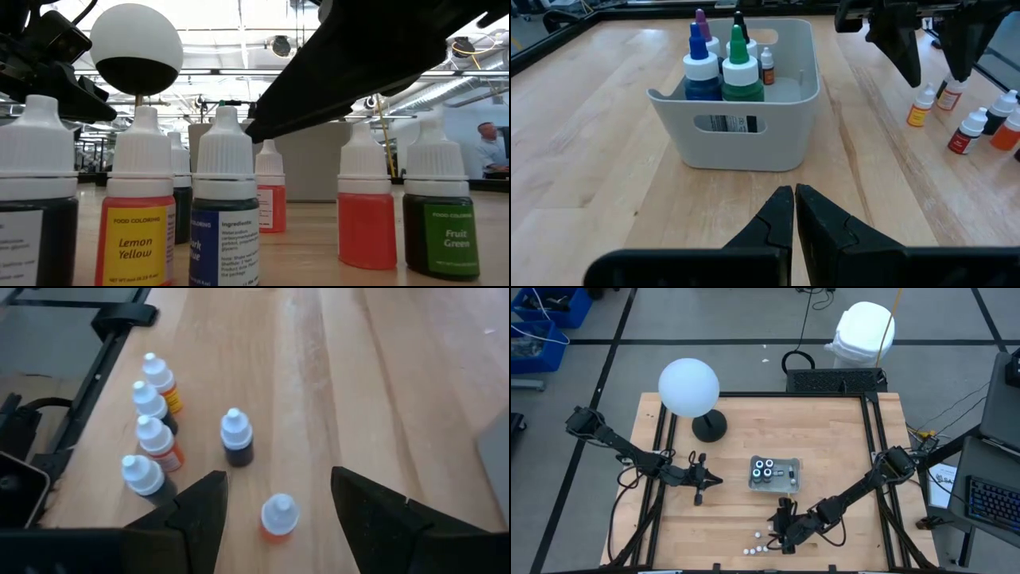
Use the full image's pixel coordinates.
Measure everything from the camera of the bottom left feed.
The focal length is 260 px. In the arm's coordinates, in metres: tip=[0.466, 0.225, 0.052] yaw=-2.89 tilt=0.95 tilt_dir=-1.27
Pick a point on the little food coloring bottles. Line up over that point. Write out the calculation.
Little food coloring bottles: pixel (152, 443)
Going straight down, the gripper lands at: (280, 487)
Offset right in the picture ≈ -0.067 m
Offset up in the picture ≈ 0.027 m
Picture right, in the arm's axes = (cos(yaw), sin(yaw)) = (cos(-2.89), sin(-2.89)) = (-0.969, -0.249)
Picture up, in the arm's axes = (-sin(yaw), cos(yaw)) = (0.249, -0.969)
Move = offset right * picture right + offset up * picture up = -0.067 * (-0.969, -0.249) + 0.027 * (0.249, -0.969) = (0.072, -0.009) m
Target = tip + move = (0.466, 0.225) + (0.072, -0.009) = (0.538, 0.216) m
Length of the move = sqrt(0.072^2 + (-0.009)^2) = 0.073 m
Lined up to begin with (within 0.02 m)? 0.073 >= 0.02, so no
